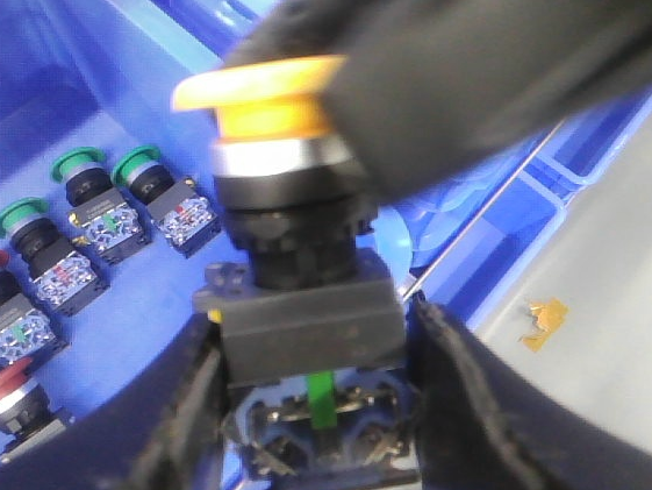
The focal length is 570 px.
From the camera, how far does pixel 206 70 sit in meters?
0.273

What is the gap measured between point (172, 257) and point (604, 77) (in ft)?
1.160

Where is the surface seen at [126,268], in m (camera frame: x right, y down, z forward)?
(-0.138, 0.016, 0.396)

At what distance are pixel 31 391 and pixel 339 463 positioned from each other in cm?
26.8

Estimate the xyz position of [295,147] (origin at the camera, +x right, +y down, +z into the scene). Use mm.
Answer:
(-5, -17, 96)

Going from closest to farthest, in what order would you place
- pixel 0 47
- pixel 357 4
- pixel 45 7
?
pixel 357 4 → pixel 45 7 → pixel 0 47

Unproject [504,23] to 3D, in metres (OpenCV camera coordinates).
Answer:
(0.024, -0.029, 0.075)

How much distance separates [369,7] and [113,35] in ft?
0.716

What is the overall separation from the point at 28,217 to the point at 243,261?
142 mm

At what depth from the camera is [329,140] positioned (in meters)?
0.097

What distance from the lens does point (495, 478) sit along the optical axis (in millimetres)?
75

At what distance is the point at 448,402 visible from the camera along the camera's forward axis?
93 mm

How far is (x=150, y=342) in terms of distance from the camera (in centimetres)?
37.9

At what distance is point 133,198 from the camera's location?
1.321ft

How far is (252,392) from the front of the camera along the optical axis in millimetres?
108

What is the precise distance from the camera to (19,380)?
0.317 meters

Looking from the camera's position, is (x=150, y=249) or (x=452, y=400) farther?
(x=150, y=249)

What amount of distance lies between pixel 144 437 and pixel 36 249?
341 millimetres

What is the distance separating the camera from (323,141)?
0.319 ft

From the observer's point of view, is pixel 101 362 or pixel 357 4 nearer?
pixel 357 4

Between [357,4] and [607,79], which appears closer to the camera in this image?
[607,79]

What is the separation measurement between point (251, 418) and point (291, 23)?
0.294 ft

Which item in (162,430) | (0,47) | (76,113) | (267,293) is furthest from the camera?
(76,113)
